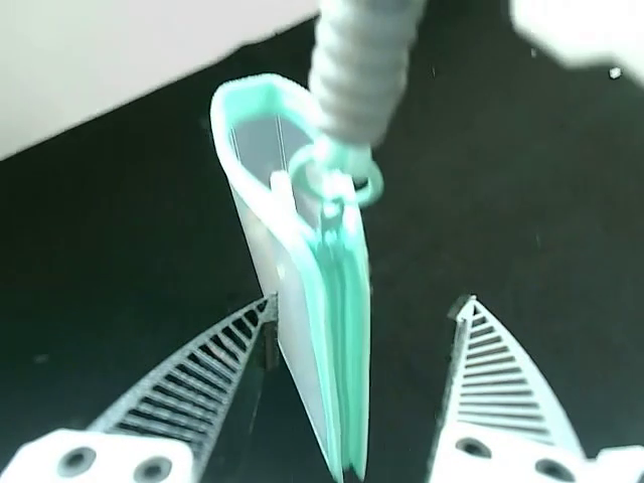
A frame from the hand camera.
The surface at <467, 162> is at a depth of 17.9 in.
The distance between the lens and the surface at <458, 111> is 19.3 in.
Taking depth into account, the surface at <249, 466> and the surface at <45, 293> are 9.1 in apart.
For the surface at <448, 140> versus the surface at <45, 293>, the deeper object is the surface at <448, 140>.
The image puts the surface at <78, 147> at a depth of 18.8 in.
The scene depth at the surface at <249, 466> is 12.7 in.
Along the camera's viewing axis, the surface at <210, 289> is 15.4 in out.
